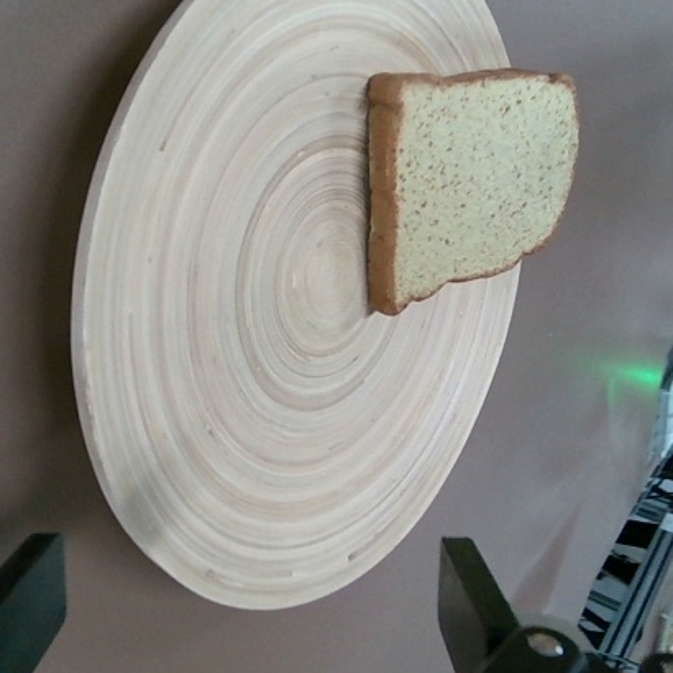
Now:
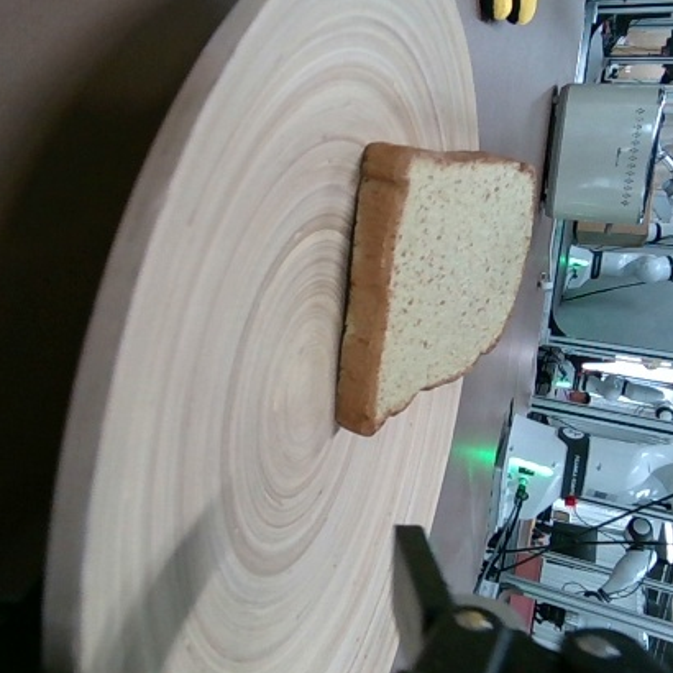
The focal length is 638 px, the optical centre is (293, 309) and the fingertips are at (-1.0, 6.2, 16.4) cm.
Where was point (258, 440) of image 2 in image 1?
[277, 306]
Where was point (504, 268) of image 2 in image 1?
[543, 174]
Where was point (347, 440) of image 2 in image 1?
[384, 321]
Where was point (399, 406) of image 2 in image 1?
[423, 293]
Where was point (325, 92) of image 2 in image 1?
[306, 42]
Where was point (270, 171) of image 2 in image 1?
[254, 107]
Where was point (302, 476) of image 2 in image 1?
[332, 343]
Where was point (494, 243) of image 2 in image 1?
[525, 152]
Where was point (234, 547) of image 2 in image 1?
[256, 380]
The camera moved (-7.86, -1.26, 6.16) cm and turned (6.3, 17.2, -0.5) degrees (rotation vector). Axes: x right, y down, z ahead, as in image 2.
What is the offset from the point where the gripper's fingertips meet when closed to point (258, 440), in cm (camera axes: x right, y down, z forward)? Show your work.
Match in image 1: (277, 306)
Lens distortion: small
With the camera's turn undone = (277, 306) rotated by (-6.3, -17.2, 0.5) degrees = (77, 378)
Disparity in x = 77 - 258 = -181 px
Pixels from centre = 77 - 293 = -216 px
Depth = (focal length * move right - pixels from centre * move ahead) / disparity = (638 * (-7.86) - (-216) * 6.16) / (-181) = (-5014.68 - (-1330.56)) / (-181) = -3684.12 / (-181) = 20.4 cm
Right of the camera = (x - centre x) * depth / focal length = (258 - 293) * 20.4 / 638 = -1.1 cm
Down from the camera = (y - centre y) * depth / focal length = (440 - 309) * 20.4 / 638 = 4.2 cm
From the fingertips = (right, down, depth) - fingertips = (-1.1, 4.2, 20.4) - (-1.0, 6.2, 16.4) = (-0.1, -2.0, 4.0) cm
Would the fingertips close on that exact spot? no
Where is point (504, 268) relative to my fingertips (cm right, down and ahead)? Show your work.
Match in image 1: (543, 174)
Lens distortion: small
With the camera's turn undone = (543, 174) rotated by (-6.3, -17.2, 0.5) degrees = (338, 254)
Disparity in x = 338 - 504 = -166 px
Pixels from centre = 338 - 293 = 45 px
Depth = (focal length * move right - pixels from centre * move ahead) / disparity = (638 * (-7.86) - 45 * 6.16) / (-166) = (-5014.68 - 277.2) / (-166) = -5291.88 / (-166) = 31.9 cm
Right of the camera = (x - centre x) * depth / focal length = (504 - 293) * 31.9 / 638 = 10.5 cm
Down from the camera = (y - centre y) * depth / focal length = (268 - 309) * 31.9 / 638 = -2.0 cm
From the fingertips = (right, down, depth) - fingertips = (10.5, -2.0, 31.9) - (-1.0, 6.2, 16.4) = (11.5, -8.2, 15.5) cm
Would the fingertips close on that exact spot? no
